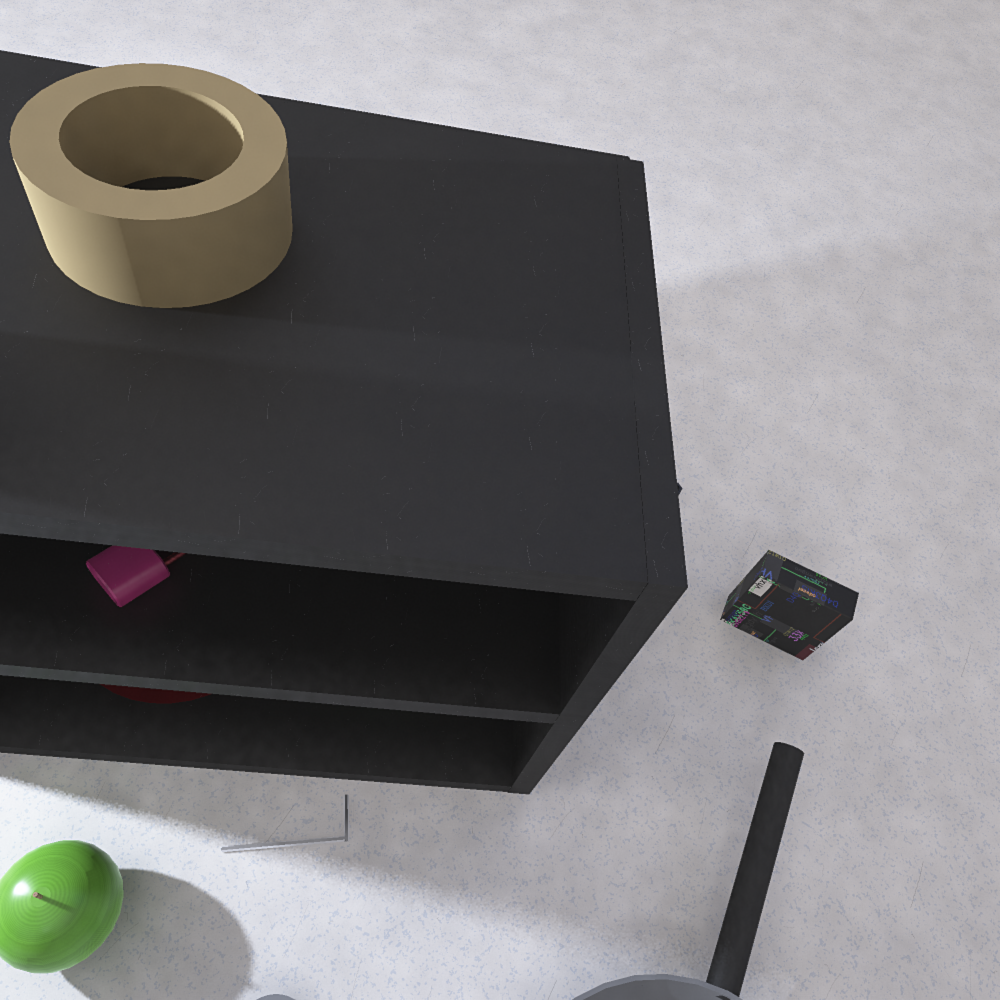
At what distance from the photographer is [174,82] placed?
0.38m

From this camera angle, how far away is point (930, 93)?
133.0 cm

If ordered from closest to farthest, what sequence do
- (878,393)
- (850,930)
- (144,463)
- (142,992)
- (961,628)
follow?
(144,463), (142,992), (850,930), (961,628), (878,393)

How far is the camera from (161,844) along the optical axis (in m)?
0.55

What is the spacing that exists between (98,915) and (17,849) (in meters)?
0.10

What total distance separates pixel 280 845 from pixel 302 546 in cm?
34.4

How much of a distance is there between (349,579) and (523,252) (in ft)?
0.70

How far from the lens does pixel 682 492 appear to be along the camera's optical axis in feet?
2.60

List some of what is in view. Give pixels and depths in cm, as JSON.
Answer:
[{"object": "hex key", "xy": [298, 842], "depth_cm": 56.5}]

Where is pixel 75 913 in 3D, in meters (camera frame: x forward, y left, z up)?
(0.472, 0.248, -0.241)

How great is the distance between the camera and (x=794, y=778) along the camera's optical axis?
0.58 meters

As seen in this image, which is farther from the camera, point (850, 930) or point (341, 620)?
point (850, 930)

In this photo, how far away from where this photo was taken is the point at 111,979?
1.669 feet

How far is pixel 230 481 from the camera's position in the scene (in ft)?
1.06

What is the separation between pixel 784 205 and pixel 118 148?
0.93m

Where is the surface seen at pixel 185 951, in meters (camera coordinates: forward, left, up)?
(0.523, 0.203, -0.292)

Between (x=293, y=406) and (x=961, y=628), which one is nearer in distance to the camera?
(x=293, y=406)

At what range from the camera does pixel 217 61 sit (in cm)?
106.4
